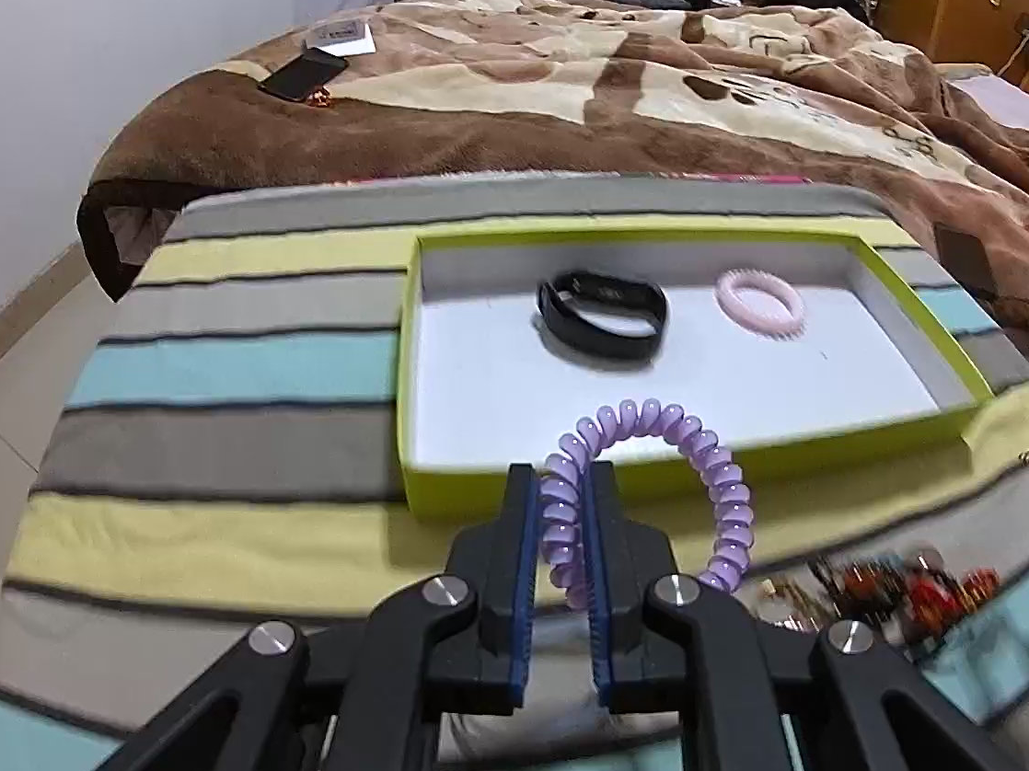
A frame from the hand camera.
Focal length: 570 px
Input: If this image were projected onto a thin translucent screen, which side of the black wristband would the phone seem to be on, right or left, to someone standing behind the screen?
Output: right
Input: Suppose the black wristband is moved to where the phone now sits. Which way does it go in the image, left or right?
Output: left
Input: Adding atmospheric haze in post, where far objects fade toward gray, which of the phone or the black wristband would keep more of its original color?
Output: the black wristband
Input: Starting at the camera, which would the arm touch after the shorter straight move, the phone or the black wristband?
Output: the black wristband
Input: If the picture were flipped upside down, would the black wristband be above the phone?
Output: yes
